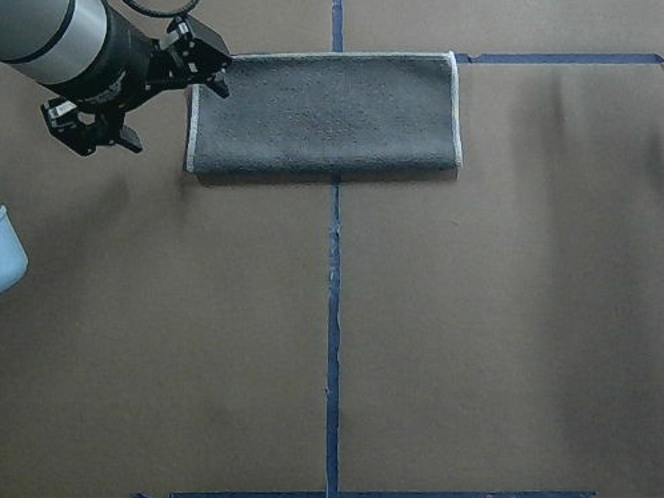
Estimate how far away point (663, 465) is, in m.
0.766
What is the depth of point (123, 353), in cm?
79.6
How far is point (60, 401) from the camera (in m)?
0.786
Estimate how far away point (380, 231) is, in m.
0.834
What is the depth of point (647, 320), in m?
0.814
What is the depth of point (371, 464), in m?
0.761
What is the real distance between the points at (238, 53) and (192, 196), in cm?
14.3
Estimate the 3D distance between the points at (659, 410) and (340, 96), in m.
0.393
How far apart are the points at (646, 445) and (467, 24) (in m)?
0.417
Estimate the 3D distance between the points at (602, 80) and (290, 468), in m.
0.458
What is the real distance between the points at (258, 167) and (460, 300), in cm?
21.7
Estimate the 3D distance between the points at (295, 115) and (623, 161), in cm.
30.7
